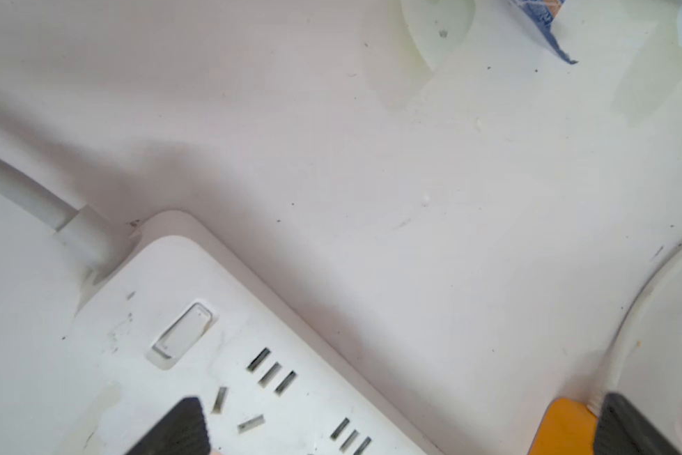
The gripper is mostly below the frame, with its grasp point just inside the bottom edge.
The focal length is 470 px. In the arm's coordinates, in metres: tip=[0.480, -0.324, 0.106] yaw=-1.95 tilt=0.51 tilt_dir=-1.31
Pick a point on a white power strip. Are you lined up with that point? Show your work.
White power strip: pixel (181, 325)
Where the gripper would land: (306, 260)
Error right in the picture ≈ -0.043 m
Error up in the picture ≈ -0.002 m
Picture right, in the arm's axes = (cos(yaw), sin(yaw)) = (cos(-1.95), sin(-1.95)) = (-0.370, -0.929)
Picture up, in the arm's axes = (-sin(yaw), cos(yaw)) = (0.929, -0.370)
Move = error right × picture right + error up × picture up = -0.043 × (-0.370, -0.929) + (-0.002) × (0.929, -0.370) = (0.014, 0.041) m
Goal = tip + move = (0.480, -0.324) + (0.014, 0.041) = (0.494, -0.283) m
Distance to move = √(0.014² + 0.041²) = 0.043 m
Lined up (within 0.02 m)? 0.043 ≥ 0.02, so no
